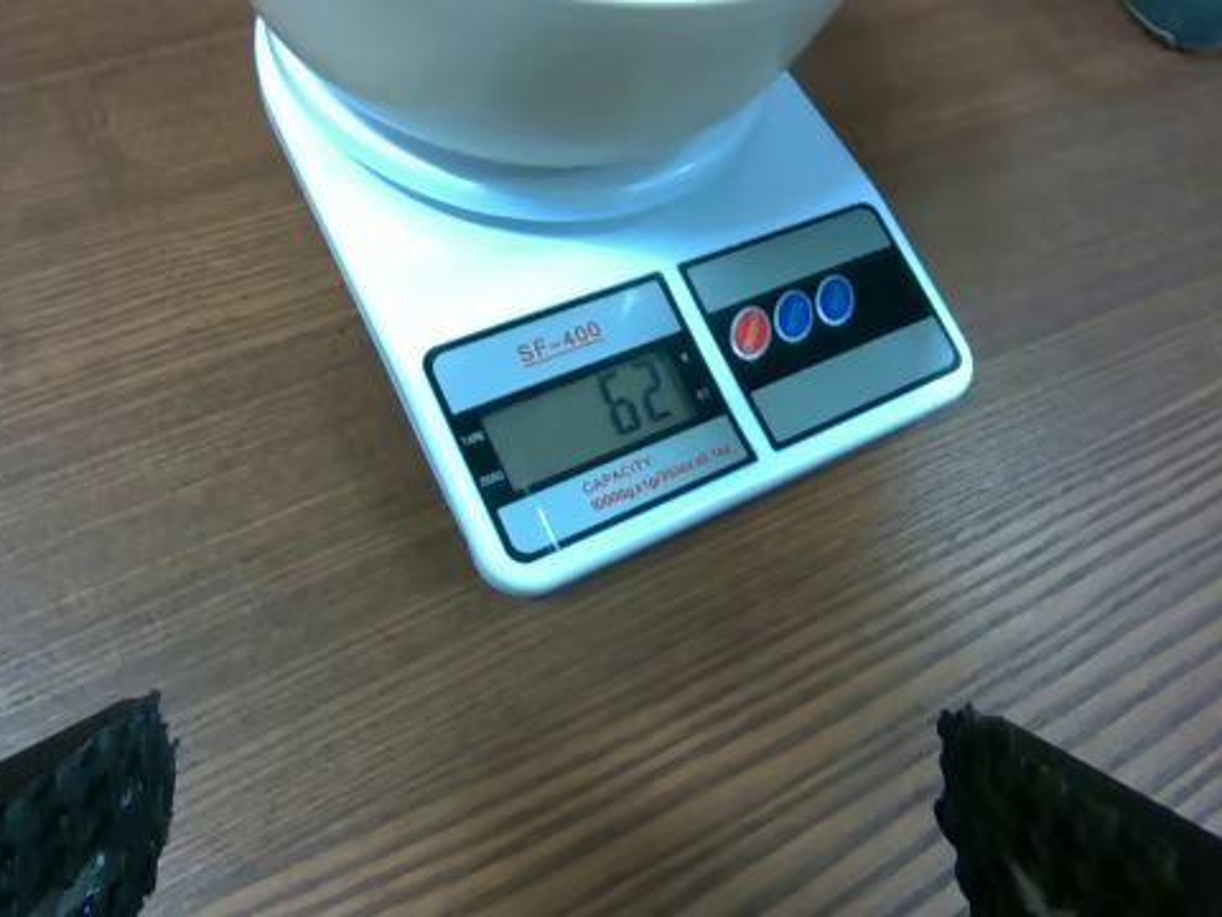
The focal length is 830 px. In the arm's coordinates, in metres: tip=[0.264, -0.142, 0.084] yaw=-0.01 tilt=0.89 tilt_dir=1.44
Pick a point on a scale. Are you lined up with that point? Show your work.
Scale: at (625, 383)
Where the gripper would land, going straight down: (503, 790)
Offset right in the picture ≈ 0.024 m
Offset up in the picture ≈ 0.094 m
Picture right, in the arm's axes = (cos(yaw), sin(yaw)) = (cos(-0.01), sin(-0.01)) = (1.000, -0.010)
Picture up, in the arm's axes = (-sin(yaw), cos(yaw)) = (0.010, 1.000)
Move = offset right × picture right + offset up × picture up = 0.024 × (1.000, -0.010) + 0.094 × (0.010, 1.000) = (0.025, 0.094) m
Goal = tip + move = (0.264, -0.142) + (0.025, 0.094) = (0.289, -0.048) m
Distance to move = √(0.025² + 0.094²) = 0.097 m
Lined up (within 0.02 m)? 0.097 ≥ 0.02, so no
